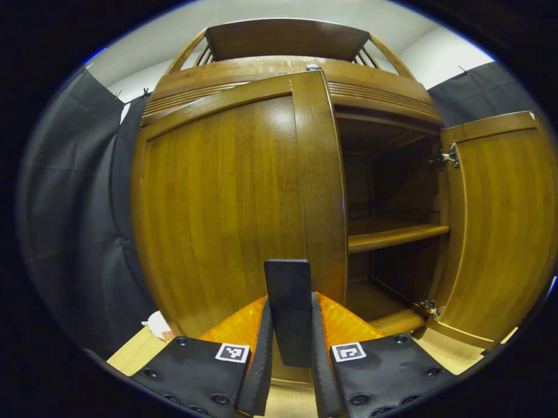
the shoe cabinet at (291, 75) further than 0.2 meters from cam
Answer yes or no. No
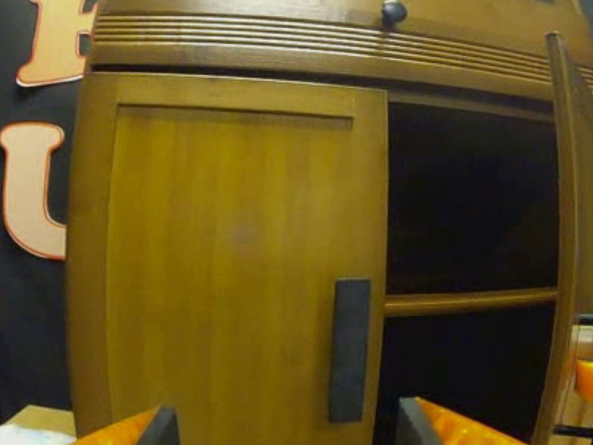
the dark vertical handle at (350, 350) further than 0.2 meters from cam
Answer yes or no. Yes
